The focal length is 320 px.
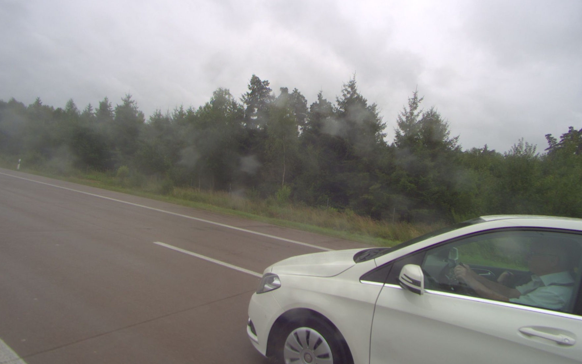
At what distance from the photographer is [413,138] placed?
23.9 metres

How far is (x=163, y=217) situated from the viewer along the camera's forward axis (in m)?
11.3

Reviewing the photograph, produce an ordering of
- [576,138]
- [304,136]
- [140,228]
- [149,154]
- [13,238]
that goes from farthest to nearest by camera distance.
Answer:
[304,136], [149,154], [576,138], [140,228], [13,238]

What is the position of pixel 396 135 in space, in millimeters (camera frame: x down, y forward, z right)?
(-3416, 24545, 8046)

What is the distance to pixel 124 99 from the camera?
53.0 meters

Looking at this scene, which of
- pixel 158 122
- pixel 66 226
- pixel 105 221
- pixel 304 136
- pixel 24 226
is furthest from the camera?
pixel 158 122

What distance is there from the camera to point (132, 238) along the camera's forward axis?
7104mm

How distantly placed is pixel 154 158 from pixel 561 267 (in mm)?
44071

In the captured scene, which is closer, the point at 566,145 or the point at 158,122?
the point at 566,145

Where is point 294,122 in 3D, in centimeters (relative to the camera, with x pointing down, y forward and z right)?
(-513, 2944, 35)

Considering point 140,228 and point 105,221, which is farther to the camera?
point 105,221

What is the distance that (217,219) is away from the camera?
502 inches

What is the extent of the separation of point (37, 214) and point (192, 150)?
23.9 meters

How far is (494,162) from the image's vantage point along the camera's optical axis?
20631 millimetres

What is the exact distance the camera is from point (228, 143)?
36.9 metres

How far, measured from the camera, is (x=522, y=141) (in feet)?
64.4

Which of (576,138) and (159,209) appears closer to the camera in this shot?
(159,209)

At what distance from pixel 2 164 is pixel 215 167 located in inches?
721

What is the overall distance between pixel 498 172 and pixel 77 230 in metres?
22.6

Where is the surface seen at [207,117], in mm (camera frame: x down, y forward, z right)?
(-6368, 33706, -8489)

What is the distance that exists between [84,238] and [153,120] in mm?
46310

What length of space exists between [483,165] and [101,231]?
33.5 meters

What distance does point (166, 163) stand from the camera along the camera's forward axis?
36.9 meters
